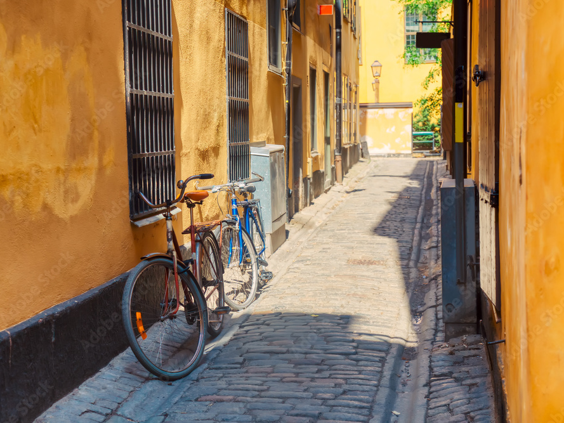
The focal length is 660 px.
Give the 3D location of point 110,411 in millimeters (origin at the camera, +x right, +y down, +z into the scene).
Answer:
(-1079, 1254, 4166)

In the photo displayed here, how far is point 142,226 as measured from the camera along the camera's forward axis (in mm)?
5490

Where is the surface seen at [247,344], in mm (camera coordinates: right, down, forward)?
(-289, 1103, 5502)

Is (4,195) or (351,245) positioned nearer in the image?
(4,195)

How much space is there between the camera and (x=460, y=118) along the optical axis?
18.6ft

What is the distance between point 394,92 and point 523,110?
3037cm

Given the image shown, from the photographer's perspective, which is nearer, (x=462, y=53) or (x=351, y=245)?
(x=462, y=53)

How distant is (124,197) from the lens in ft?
17.2

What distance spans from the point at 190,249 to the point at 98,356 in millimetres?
1714

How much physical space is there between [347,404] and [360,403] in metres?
0.08

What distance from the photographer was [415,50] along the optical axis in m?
31.4

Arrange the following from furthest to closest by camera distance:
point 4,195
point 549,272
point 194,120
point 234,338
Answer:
point 194,120
point 234,338
point 4,195
point 549,272

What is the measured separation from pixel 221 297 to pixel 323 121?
11.3 m

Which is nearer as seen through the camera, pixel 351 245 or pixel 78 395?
pixel 78 395

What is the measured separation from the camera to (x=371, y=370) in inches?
191

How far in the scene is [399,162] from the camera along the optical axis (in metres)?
27.6

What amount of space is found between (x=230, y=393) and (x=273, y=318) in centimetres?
183

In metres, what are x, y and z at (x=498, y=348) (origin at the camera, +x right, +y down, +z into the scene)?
(1.28, 0.81, 3.94)

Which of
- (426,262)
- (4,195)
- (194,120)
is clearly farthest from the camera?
(426,262)

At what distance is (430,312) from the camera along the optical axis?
6324 mm

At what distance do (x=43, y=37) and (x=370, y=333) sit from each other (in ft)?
11.5

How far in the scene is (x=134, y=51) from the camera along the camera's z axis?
216 inches

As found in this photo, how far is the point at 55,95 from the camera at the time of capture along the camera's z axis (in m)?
4.18
